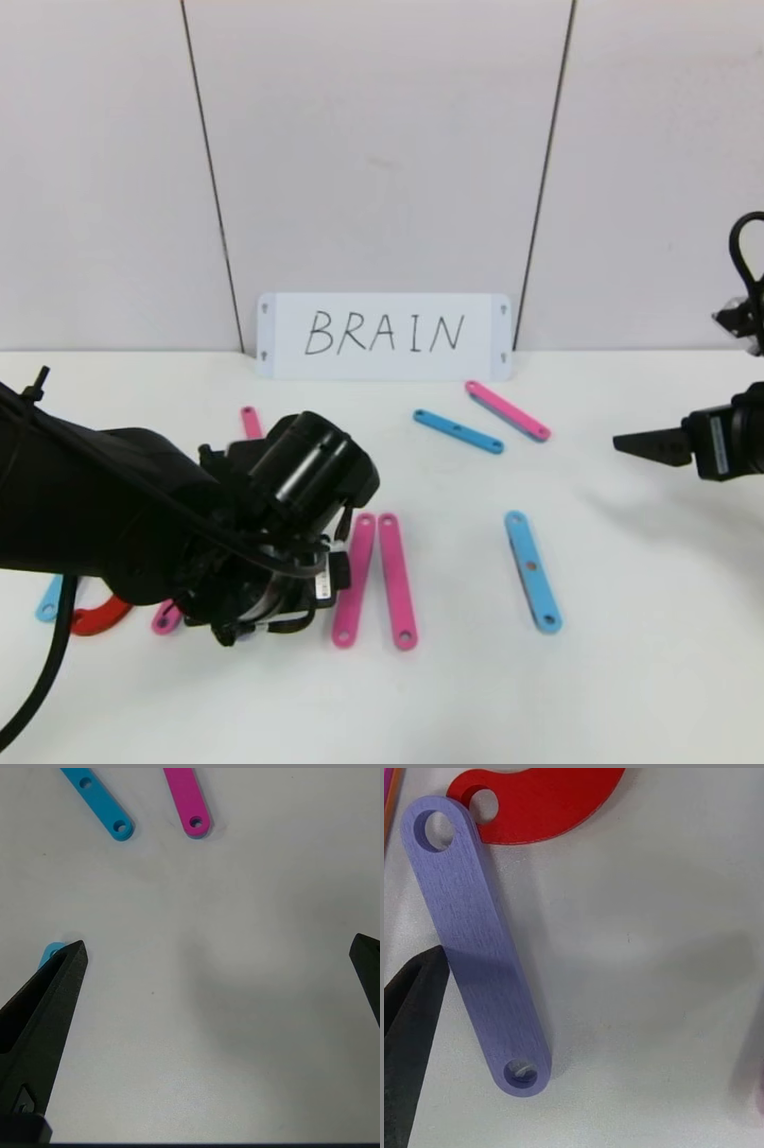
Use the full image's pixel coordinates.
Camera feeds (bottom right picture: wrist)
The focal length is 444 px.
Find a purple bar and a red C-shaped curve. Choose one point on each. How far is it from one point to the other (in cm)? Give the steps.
Purple bar: pixel (476, 946), depth ≈ 12.4 cm
Red C-shaped curve: pixel (553, 795), depth ≈ 11.6 cm
Difference in the image plane ≈ 4.5 cm
Depth difference = 12.4 − 11.6 = 0.8 cm
Total distance = √(difference in the image plane² + depth difference²) = √(4.5² + 0.8²) = 4.6 cm
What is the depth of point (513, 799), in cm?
11.6
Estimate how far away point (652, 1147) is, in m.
0.15
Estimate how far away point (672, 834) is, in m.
0.12
